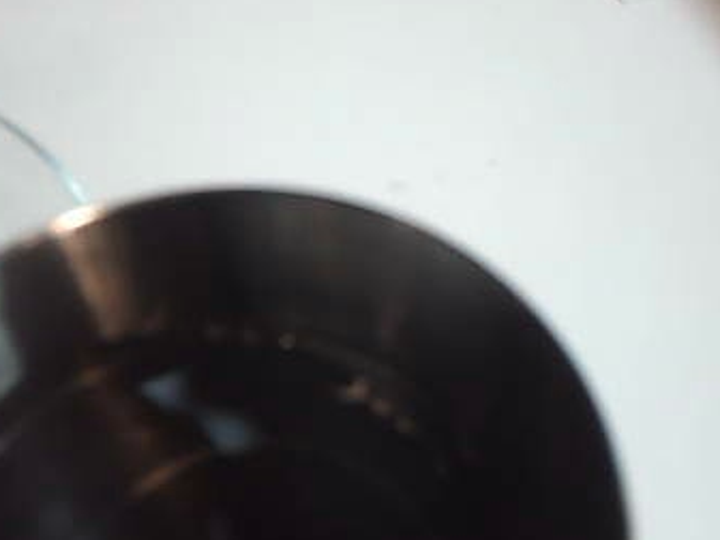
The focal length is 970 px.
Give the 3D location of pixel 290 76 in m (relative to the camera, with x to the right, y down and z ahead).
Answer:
(-0.027, -0.075, 0.376)

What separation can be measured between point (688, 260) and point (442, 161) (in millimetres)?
109

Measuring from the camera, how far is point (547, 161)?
1.293ft

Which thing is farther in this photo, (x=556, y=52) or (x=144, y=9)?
(x=556, y=52)

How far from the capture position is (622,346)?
364mm

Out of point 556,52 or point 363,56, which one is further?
point 556,52

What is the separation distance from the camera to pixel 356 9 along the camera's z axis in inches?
15.81

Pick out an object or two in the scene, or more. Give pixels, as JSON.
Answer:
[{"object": "jigger", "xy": [191, 508]}]

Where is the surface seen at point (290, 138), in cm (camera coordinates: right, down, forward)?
(-2.6, -4.9, 36.4)

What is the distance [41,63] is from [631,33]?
0.258m

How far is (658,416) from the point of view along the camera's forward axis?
13.96 inches

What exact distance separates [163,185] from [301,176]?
0.164ft

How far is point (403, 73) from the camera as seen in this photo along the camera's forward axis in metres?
0.393

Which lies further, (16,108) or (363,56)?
(363,56)

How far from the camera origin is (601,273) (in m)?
0.376

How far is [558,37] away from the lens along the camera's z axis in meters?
0.428

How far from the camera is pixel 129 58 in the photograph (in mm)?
359

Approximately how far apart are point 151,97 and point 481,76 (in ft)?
0.451
